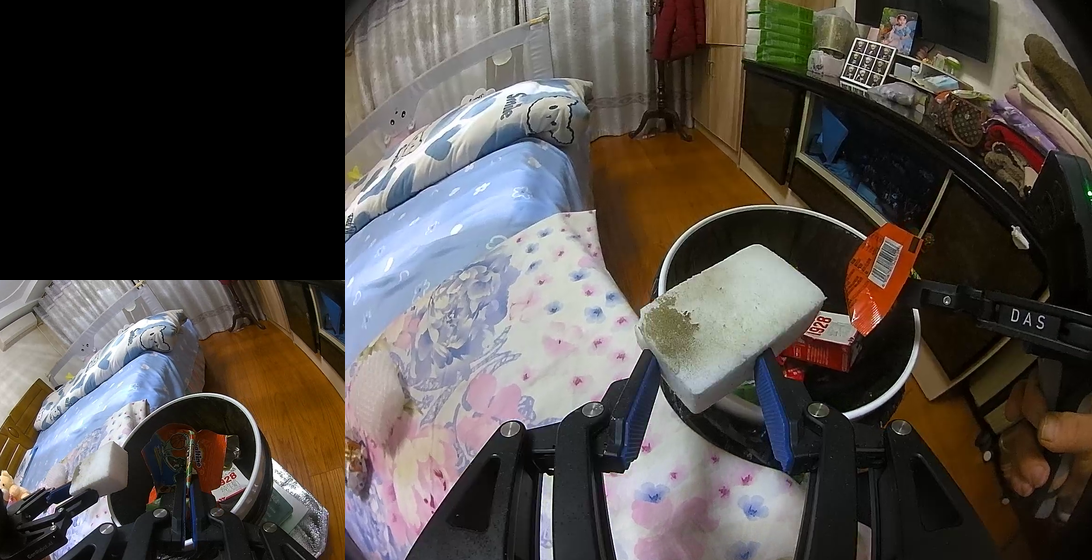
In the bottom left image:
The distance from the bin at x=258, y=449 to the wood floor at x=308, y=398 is 0.919 m.
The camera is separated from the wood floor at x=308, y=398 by 0.738 m.
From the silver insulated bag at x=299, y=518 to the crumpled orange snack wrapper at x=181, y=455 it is 0.364 m.
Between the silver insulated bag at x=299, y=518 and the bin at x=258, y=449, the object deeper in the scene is the silver insulated bag.
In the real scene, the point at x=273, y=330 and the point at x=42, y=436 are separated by 2.791 m, point to point.
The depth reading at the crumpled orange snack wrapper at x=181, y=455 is 0.132 m.
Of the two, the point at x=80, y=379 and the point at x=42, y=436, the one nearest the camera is the point at x=80, y=379.
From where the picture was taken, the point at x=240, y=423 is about 0.201 m away.
